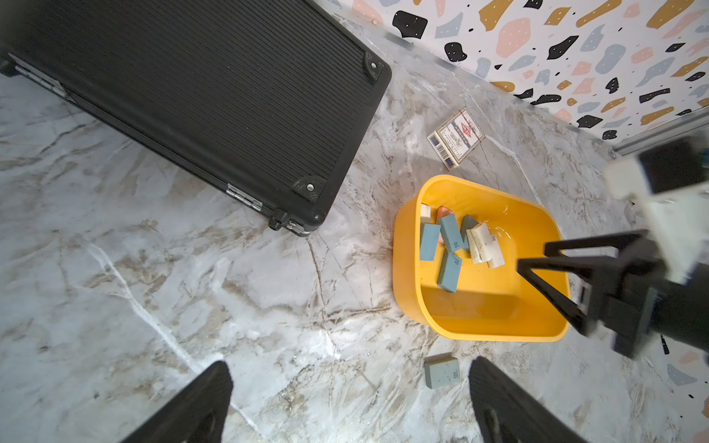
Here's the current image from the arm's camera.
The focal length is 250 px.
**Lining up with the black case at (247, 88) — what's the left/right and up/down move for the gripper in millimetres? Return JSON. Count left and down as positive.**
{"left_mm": 89, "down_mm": -93}

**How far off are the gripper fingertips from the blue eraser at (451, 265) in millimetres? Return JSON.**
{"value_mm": 260}

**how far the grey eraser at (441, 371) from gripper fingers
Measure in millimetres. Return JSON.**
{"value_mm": 247}

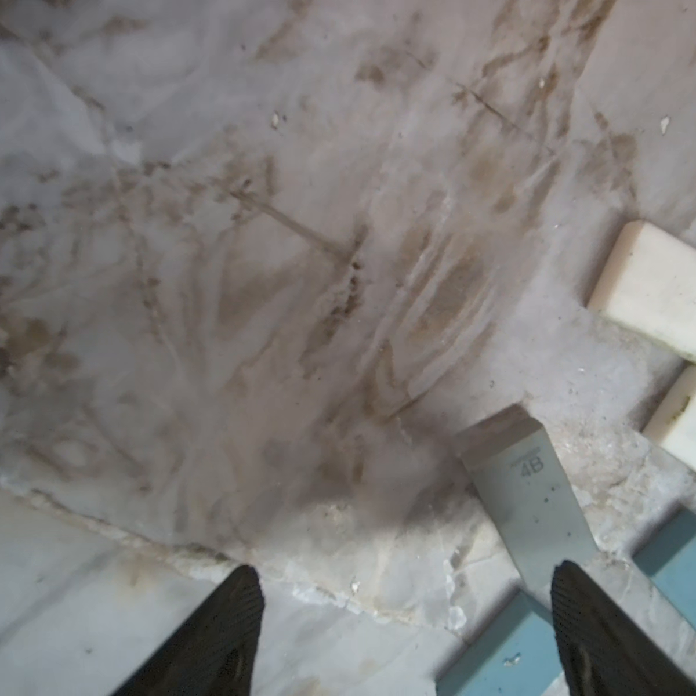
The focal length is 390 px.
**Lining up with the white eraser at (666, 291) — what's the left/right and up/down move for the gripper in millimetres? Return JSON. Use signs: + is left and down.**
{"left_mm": -69, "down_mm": -56}

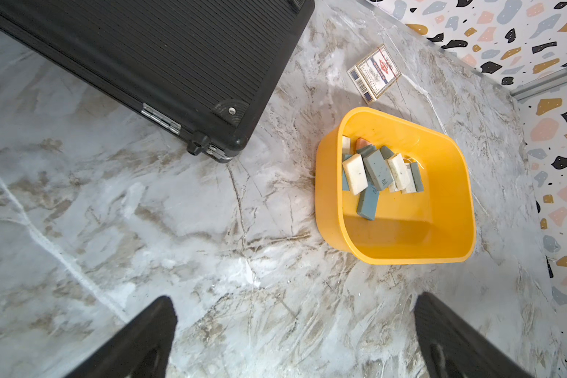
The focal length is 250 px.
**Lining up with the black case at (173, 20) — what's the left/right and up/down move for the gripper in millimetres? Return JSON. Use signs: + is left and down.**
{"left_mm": 101, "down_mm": -96}

